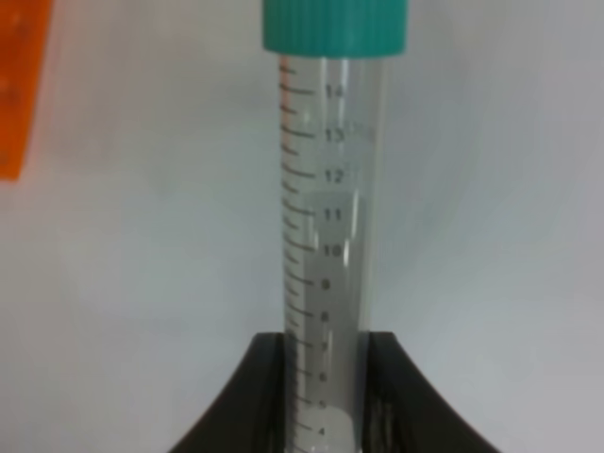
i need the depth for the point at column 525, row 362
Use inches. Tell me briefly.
Roughly 4.0 inches.
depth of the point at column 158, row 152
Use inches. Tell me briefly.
Its depth is about 12.5 inches.
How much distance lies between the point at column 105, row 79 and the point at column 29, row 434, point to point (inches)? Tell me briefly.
Just about 10.3 inches.
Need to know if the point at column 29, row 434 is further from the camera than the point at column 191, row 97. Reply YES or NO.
NO.
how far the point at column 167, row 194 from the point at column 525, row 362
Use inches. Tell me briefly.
About 9.9 inches.
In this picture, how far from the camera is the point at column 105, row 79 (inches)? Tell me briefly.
12.3 inches, roughly.
